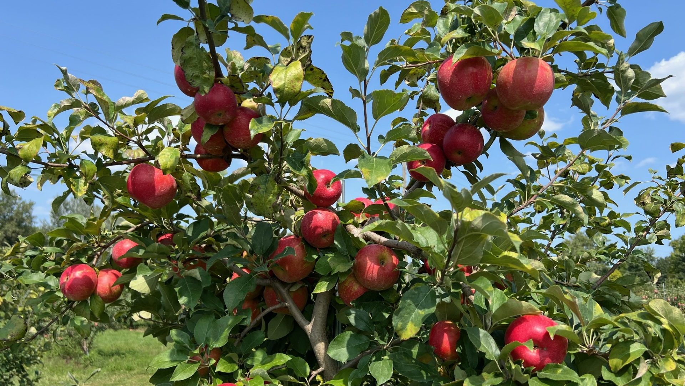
Length of the straight line joining the apple cluster at 493,103 and the ripe red apple at 539,341?
[A] 191 millimeters [B] 330 millimeters
=> B
Based on this photo, what's the distance between the surface at 279,141 and the surface at 352,272?
[A] 407 millimeters [B] 217 millimeters [C] 116 millimeters [D] 62 millimeters
=> B
Find the difference in distance from the camera, the surface at 496,112 versus the ripe red apple at 539,341.
[A] 124 millimeters [B] 263 millimeters [C] 28 millimeters [D] 58 millimeters
=> A
Could you estimate how far the surface at 410,304 is from the camera?
[A] 736 millimeters [B] 388 millimeters [C] 108 millimeters [D] 204 millimeters
=> A
How far is the apple cluster at 493,103 from me, looking through this camera?
[A] 180 millimeters [B] 395 millimeters [C] 82 millimeters [D] 868 millimeters
=> D
The surface at 352,272 is how far from the camera?
[A] 897 millimeters [B] 522 millimeters
=> A
Please report the distance between the lens and the surface at 279,141.
[A] 1617 millimeters [B] 3086 millimeters [C] 5889 millimeters [D] 847 millimeters
=> D
